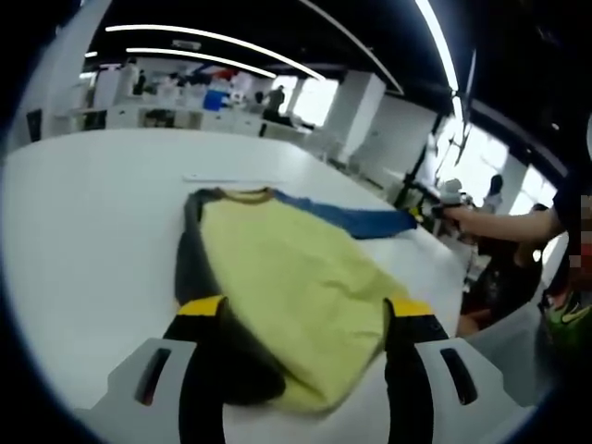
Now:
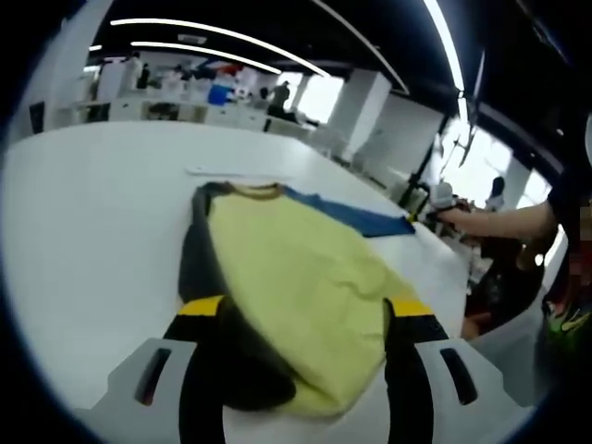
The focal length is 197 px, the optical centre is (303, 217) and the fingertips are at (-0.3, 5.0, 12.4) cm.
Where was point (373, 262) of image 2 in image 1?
[364, 263]
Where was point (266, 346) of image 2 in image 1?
[258, 345]
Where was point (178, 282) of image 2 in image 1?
[173, 285]
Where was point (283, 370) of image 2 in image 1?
[275, 368]
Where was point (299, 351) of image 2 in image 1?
[290, 349]
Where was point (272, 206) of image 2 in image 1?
[262, 210]
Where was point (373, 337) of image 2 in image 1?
[364, 335]
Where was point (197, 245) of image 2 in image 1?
[190, 250]
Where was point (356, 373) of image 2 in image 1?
[346, 370]
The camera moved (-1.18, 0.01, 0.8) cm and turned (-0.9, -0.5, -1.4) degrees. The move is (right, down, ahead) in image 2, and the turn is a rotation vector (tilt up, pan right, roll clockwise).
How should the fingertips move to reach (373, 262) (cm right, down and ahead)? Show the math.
Match in image 1: (364, 263)
Lens distortion: small
With the camera's turn undone = (364, 263) rotated by (0.9, 0.5, 1.4) degrees = (365, 261)
Disparity in x = 365 − 373 = -8 px, too small to triangulate
Estimated depth ≈ 30.8 cm
Right of the camera ≈ 11.6 cm
Down from the camera ≈ 7.4 cm
Offset = (right, down, depth) − fingertips = (11.6, 7.4, 30.8) − (-0.3, 5.0, 12.4) = (11.9, 2.4, 18.4) cm
Between the fingers? no
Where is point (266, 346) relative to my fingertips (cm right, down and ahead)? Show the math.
Match in image 1: (258, 345)
Lens distortion: too large to triangulate
Estimated depth ≈ 13.8 cm
Right of the camera ≈ -3.1 cm
Down from the camera ≈ 10.8 cm
Offset = (right, down, depth) − fingertips = (-3.1, 10.8, 13.8) − (-0.3, 5.0, 12.4) = (-2.8, 5.8, 1.4) cm
Between the fingers? no
